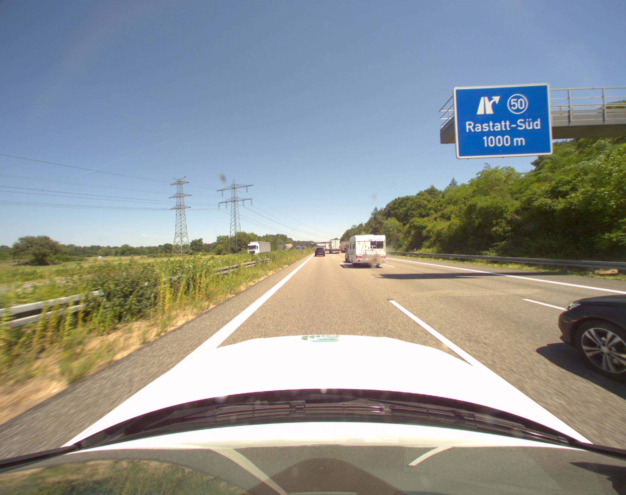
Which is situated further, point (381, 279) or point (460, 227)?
point (460, 227)

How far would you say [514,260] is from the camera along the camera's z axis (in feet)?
52.3

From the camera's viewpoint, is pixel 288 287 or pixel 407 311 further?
pixel 288 287

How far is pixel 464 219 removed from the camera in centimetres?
2904

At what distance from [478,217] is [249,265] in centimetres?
2490

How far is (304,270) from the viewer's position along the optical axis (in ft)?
53.1

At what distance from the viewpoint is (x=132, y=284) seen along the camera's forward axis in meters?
5.22

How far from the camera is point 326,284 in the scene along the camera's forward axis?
9774 millimetres

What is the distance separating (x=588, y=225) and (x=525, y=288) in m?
12.4

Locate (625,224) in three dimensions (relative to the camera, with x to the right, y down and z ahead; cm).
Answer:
(1692, -115, 1285)

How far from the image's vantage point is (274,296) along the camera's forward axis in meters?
7.56

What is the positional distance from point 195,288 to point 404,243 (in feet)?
158

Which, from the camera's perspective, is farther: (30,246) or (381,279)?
(30,246)

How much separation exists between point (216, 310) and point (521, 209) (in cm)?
2653

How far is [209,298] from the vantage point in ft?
22.4

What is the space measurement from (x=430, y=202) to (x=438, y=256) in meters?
42.1

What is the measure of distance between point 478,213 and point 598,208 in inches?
479

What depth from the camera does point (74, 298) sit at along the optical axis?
407 centimetres

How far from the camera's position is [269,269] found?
52.5 feet

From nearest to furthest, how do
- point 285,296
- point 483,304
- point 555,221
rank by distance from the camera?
point 483,304 < point 285,296 < point 555,221

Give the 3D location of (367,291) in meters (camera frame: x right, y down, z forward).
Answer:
(1.73, 1.54, 8.06)

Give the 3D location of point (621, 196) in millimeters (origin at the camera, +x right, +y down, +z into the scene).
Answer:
(16746, -2699, 12902)

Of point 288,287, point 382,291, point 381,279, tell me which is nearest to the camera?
point 382,291
